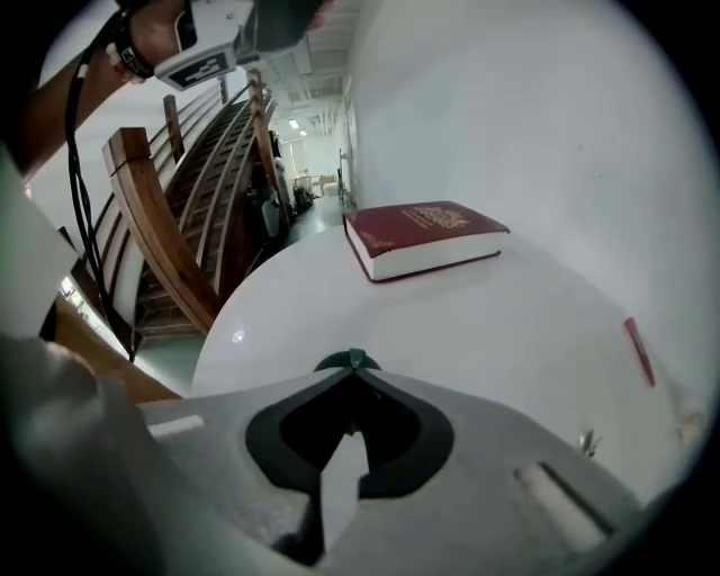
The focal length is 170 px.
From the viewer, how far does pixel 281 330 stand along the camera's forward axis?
0.167 metres

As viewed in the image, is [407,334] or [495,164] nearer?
[407,334]

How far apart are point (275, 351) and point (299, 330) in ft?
0.107

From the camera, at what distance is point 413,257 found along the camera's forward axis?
194 millimetres

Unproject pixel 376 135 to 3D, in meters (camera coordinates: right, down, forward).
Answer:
(0.170, -1.308, 1.216)

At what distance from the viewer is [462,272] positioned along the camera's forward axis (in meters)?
0.213

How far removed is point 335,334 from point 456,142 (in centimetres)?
69.4

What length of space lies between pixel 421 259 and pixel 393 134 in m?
1.192

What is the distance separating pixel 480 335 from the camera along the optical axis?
0.475ft

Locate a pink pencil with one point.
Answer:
[639, 351]

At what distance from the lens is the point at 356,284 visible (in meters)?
0.211

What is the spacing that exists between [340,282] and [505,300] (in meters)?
0.211

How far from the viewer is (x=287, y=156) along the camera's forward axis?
11.331ft

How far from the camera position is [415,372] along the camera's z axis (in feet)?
0.421

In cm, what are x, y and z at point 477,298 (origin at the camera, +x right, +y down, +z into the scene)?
(14.5, 1.8, 17.9)

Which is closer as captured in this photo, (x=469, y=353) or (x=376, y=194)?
(x=469, y=353)

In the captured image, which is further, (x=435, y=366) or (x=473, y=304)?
(x=473, y=304)

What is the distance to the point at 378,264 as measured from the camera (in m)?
0.188
